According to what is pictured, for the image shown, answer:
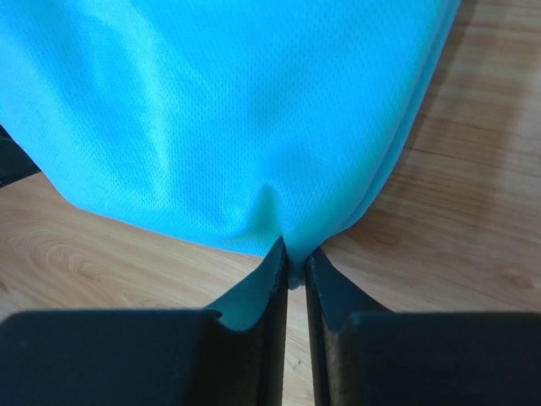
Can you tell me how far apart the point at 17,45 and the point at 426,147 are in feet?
0.504

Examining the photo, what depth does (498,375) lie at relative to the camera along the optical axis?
0.029 m

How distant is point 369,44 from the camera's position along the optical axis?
0.101 m

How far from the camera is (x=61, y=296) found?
0.278 metres

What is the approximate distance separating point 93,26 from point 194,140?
0.056 metres

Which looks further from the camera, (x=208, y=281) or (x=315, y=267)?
(x=208, y=281)

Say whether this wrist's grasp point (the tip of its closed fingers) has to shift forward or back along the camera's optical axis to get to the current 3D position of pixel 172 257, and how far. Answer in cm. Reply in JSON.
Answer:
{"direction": "forward", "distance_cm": 5.0}

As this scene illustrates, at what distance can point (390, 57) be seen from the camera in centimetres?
10.0

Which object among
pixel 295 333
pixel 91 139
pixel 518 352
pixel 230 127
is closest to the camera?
pixel 518 352

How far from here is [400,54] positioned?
99mm

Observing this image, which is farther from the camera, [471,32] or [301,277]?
[301,277]

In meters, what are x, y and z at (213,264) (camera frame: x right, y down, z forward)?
(-0.028, 0.031, 0.185)

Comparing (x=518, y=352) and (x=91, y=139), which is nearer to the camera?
(x=518, y=352)

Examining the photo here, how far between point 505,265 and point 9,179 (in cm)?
22.8

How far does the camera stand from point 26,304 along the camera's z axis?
0.312m

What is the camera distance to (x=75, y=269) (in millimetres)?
253

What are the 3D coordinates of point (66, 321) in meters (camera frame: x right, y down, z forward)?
(-0.019, 0.011, 0.035)

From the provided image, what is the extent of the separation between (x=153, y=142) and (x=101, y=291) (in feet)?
0.499

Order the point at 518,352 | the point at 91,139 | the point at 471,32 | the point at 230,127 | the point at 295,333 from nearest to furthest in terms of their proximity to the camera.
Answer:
the point at 518,352 → the point at 471,32 → the point at 230,127 → the point at 91,139 → the point at 295,333

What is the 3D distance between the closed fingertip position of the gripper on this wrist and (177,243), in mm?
74

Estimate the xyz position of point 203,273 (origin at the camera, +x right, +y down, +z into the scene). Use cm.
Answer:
(-3.4, 3.7, 19.1)

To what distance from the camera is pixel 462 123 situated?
0.351 ft

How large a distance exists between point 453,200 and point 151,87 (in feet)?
0.365

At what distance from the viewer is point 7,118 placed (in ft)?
0.528

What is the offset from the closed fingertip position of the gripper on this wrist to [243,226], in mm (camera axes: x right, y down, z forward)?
(-22, -8, -12)

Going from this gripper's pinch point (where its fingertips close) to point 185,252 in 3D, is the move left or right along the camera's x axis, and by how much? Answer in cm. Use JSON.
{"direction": "left", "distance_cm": 5.6}

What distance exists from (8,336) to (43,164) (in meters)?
0.149
